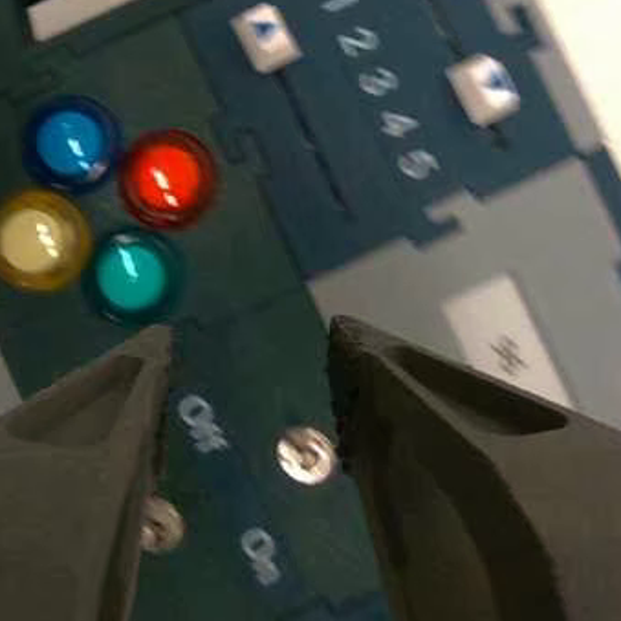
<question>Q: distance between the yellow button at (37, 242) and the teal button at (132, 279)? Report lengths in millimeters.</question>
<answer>33</answer>
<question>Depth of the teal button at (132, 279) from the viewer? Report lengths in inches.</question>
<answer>9.8</answer>
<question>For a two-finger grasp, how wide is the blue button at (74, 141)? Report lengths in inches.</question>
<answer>1.2</answer>
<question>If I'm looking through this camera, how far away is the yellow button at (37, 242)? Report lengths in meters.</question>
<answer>0.249</answer>
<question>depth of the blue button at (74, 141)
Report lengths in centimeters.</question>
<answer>25.0</answer>
